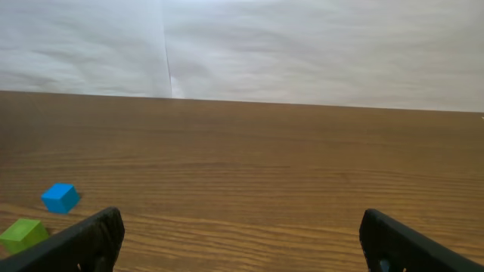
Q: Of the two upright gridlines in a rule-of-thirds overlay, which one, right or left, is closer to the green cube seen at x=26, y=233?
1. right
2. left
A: 2
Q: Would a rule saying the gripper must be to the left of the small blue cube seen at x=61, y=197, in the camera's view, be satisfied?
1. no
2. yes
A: 1
